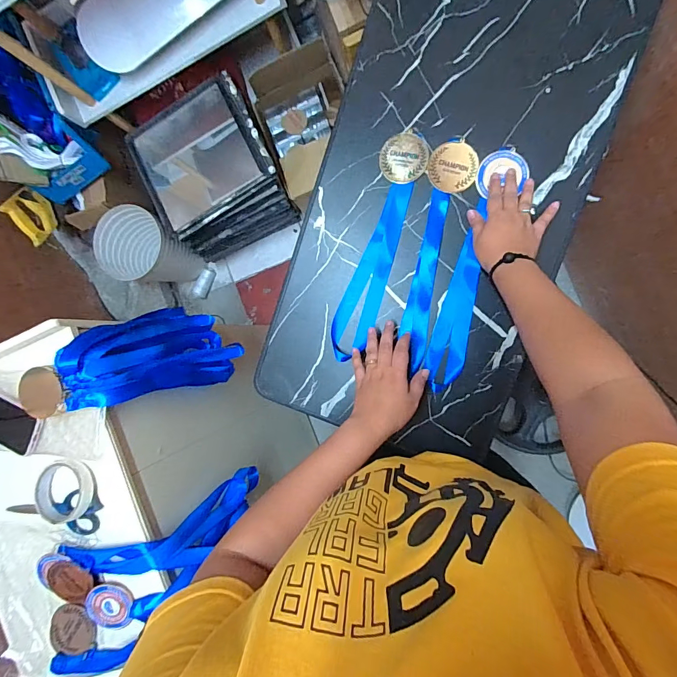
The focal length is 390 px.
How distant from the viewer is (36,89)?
3.432ft

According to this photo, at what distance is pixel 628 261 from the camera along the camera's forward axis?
920mm

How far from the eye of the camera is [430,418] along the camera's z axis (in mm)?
631

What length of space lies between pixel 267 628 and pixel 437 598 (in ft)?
0.361

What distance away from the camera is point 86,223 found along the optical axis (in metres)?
1.252

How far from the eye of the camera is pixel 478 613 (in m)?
0.228

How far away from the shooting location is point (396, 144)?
614 millimetres

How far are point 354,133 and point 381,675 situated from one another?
65.4 centimetres

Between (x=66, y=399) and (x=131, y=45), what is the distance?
949 mm

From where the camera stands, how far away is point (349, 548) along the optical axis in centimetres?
30.7

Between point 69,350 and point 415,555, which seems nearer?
point 415,555

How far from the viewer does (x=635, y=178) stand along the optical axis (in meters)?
0.792

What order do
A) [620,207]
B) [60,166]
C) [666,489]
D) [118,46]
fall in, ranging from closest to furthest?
[666,489] → [620,207] → [118,46] → [60,166]

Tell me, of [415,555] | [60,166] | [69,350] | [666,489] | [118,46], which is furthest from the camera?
[60,166]

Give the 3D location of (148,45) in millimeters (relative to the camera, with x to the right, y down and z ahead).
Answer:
(-485, -748, 1004)

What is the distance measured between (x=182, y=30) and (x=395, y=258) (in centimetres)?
87.3

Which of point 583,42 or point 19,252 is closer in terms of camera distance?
point 583,42

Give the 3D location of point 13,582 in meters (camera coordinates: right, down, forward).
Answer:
(-0.506, 0.381, 0.614)

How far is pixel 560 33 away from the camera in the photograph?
0.566 m

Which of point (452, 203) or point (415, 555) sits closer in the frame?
point (415, 555)

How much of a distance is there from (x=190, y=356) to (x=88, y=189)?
0.739 meters

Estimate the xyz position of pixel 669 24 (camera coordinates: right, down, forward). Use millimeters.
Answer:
(504, -478, 596)

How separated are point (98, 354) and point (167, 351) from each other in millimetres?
147
